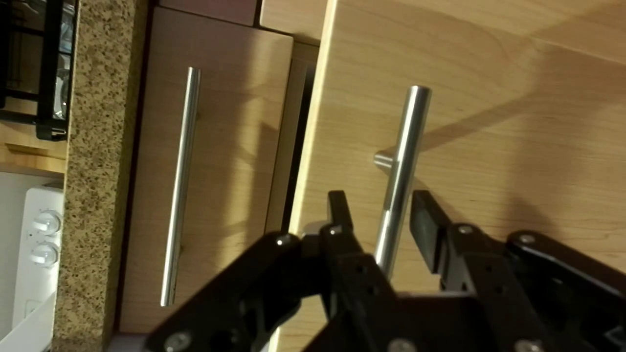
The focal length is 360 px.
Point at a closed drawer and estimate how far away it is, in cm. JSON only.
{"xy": [234, 146], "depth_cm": 33.6}
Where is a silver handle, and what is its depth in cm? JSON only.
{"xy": [402, 166], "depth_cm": 18.4}
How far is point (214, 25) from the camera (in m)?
0.32
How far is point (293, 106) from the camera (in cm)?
35.1
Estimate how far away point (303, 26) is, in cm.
33.4
